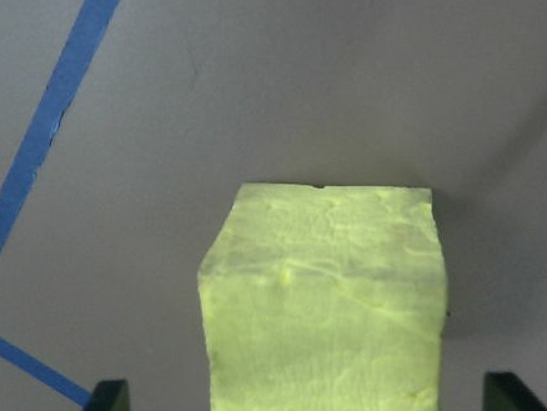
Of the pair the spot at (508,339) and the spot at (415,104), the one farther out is the spot at (508,339).
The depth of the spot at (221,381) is 15.2 centimetres.
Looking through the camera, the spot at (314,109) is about 18.2 centimetres away.
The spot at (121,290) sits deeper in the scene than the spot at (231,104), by 4.0 centimetres.
